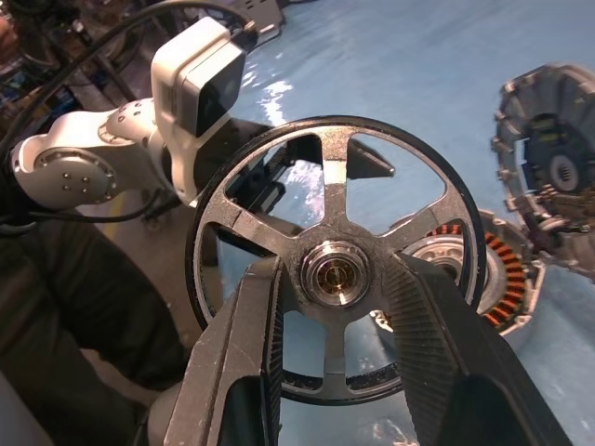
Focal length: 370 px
the spot at pixel column 403, row 259 distance from viewpoint (millimetres) ... 86
farther one between the spot at pixel column 382, row 128 and the spot at pixel column 560, row 339 ... spot at pixel column 560, row 339
the spot at pixel column 247, row 380 vs the spot at pixel column 418, row 76 nearer ... spot at pixel column 247, row 380
the spot at pixel column 465, row 229 depth estimate (millimetres) ... 101
the spot at pixel column 364, row 269 camera range (millimetres) ... 96
